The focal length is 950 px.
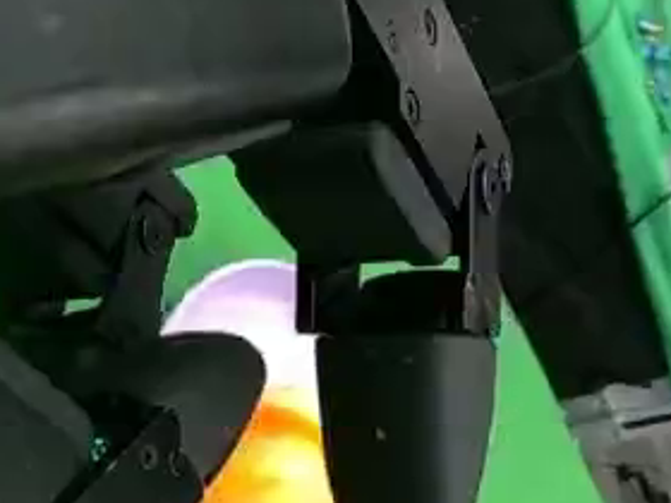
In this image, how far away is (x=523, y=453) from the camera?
0.631 metres

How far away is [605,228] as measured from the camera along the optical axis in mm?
956

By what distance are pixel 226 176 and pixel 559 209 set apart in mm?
610

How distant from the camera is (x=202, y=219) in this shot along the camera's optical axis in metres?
0.381

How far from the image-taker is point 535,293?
3.300ft

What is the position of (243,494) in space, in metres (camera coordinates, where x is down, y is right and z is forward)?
(0.076, -0.029, 0.289)

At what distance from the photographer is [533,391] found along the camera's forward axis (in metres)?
0.691

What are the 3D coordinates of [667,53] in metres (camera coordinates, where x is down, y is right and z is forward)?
(-0.218, 0.368, 1.058)

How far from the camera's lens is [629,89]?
89.5cm

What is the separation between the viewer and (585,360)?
3.373 feet

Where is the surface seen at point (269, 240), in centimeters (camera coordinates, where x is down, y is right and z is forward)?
(-0.4, -2.9, 42.3)

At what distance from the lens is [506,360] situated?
0.661 meters

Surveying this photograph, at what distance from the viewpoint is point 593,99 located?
0.894m
